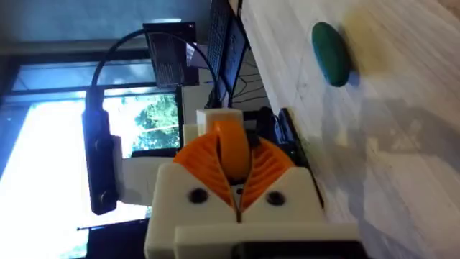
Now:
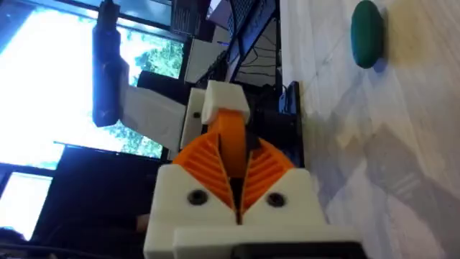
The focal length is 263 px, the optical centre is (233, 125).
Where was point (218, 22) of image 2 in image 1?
[199, 65]
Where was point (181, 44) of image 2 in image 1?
[173, 94]
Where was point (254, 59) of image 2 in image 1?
[243, 86]
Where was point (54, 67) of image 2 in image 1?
[60, 153]
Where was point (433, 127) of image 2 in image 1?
[425, 131]
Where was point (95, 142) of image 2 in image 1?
[116, 214]
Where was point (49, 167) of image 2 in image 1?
[82, 252]
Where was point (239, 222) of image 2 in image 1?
on the gripper
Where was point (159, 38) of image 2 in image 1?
[150, 95]
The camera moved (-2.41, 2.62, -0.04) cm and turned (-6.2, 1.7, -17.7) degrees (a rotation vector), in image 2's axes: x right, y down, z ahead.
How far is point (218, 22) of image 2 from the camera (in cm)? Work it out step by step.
Match in image 1: (199, 65)
Lens distortion: small
Without the rotation = (199, 65) rotated by (6.2, -1.7, 17.7) degrees = (215, 25)
Disparity in x = 215 − 218 = -3 px, too small to triangulate
Estimated depth ≈ 209.5 cm
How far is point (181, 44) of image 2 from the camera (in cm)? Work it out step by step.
Match in image 1: (173, 94)
Lens distortion: small
Without the rotation = (173, 94) rotated by (6.2, -1.7, 17.7) degrees = (181, 46)
Disparity in y = 46 − 44 = 2 px, too small to triangulate
Estimated depth ≈ 341.5 cm
